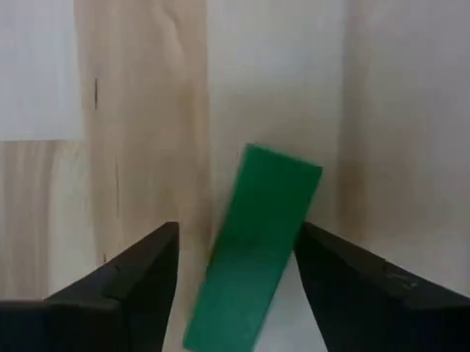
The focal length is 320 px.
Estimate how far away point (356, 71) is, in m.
0.10
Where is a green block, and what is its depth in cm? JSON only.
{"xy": [277, 179], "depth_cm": 10.0}
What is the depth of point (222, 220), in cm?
11.3
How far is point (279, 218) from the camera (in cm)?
10.2
